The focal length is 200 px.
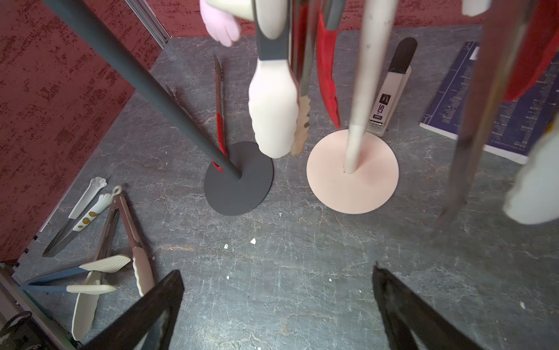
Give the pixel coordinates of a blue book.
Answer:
(499, 106)

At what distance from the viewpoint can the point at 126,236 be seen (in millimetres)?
389

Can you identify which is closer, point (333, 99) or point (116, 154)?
point (333, 99)

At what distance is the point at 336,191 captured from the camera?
1.027 feet

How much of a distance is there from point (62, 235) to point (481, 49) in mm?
669

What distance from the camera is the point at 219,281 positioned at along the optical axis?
31.0 centimetres

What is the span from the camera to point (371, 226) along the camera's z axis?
0.934 ft

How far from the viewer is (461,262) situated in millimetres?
243

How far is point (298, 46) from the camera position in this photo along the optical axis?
0.380 feet

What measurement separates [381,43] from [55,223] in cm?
69.5

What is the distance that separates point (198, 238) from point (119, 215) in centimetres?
20.8

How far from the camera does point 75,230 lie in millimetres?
414

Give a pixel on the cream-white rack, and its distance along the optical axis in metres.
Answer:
[360,91], 0.166 metres

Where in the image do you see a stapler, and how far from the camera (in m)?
(390,91), 0.311 m

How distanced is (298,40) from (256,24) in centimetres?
2.7

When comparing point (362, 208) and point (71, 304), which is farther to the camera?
point (71, 304)

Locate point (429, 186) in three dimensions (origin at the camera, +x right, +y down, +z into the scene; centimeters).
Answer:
(22.3, 2.0, 28.5)

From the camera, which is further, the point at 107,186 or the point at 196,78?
the point at 196,78

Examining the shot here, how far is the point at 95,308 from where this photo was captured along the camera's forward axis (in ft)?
1.138

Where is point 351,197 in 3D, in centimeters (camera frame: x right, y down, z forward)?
(11.7, 3.8, 30.3)
